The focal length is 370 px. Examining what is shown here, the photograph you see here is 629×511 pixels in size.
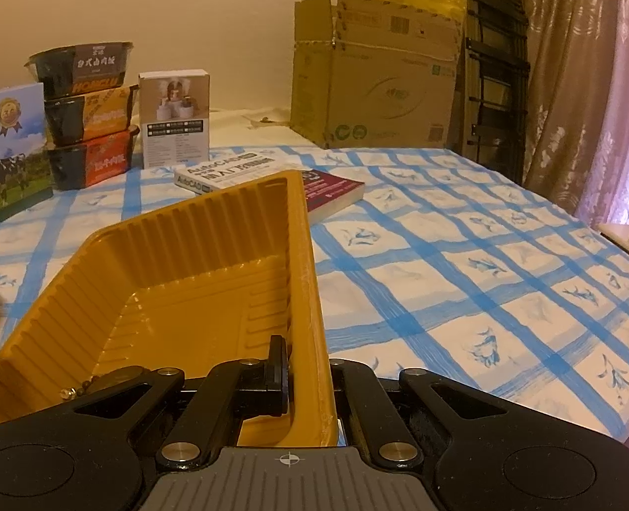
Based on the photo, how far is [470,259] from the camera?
1.460 feet

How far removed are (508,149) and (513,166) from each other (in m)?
0.096

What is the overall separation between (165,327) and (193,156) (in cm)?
50.7

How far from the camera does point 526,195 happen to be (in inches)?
29.33

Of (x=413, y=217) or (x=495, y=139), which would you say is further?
(x=495, y=139)

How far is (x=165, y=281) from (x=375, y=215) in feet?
1.050

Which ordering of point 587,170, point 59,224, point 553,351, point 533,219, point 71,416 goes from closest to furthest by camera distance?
point 71,416 → point 553,351 → point 59,224 → point 533,219 → point 587,170

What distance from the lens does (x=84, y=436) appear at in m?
0.053

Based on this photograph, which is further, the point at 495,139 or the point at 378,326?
the point at 495,139

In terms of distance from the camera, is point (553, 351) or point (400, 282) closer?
point (553, 351)

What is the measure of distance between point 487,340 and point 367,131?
2.294ft

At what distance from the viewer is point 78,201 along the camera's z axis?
0.485m

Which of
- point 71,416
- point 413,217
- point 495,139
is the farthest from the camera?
point 495,139

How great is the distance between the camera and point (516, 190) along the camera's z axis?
765 millimetres

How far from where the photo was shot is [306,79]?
2.953ft

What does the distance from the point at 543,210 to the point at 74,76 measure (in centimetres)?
91.6

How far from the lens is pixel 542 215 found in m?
0.645

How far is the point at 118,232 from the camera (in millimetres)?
304

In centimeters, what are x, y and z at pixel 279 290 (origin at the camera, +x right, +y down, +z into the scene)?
(-2.3, 2.4, 24.9)

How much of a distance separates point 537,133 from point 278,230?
5.740ft

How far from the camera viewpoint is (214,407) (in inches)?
2.83

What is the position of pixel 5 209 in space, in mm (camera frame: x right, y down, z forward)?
(-466, -71, 415)

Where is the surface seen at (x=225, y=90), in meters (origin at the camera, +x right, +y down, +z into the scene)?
(-0.297, -0.570, 1.160)
